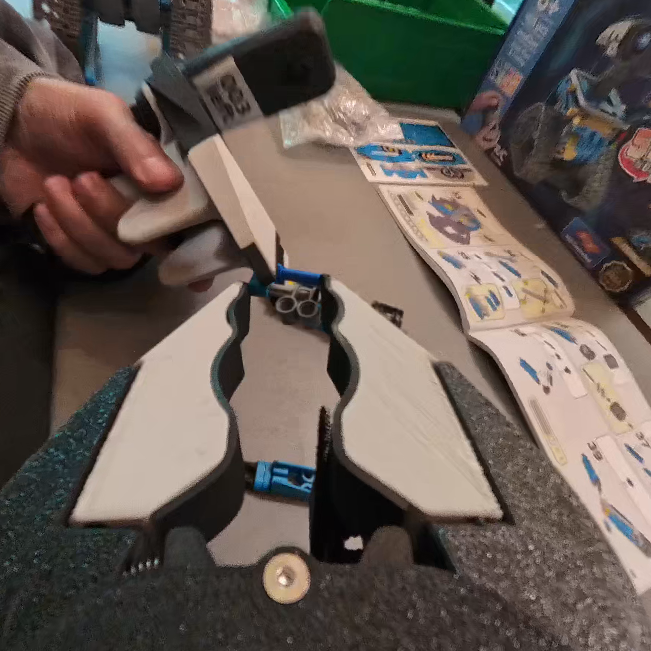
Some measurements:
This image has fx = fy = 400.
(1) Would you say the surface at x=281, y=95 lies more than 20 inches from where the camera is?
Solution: no
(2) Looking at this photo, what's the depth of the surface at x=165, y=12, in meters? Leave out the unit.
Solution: 0.366
